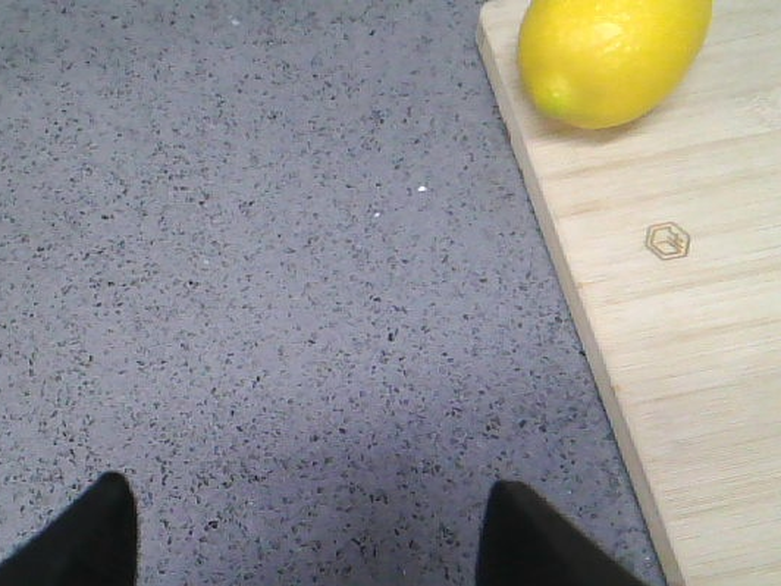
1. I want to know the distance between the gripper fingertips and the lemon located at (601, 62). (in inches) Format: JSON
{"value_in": 8.7}
